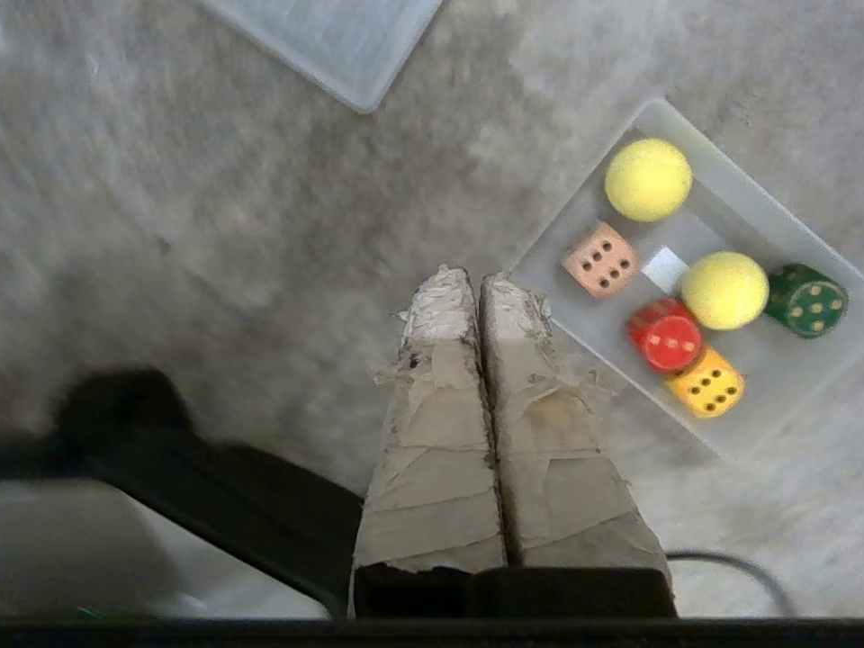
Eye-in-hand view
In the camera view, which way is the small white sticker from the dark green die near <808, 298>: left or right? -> left
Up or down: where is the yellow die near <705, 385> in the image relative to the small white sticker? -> down
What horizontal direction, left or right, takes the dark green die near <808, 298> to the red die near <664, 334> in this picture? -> left
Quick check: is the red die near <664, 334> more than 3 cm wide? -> yes
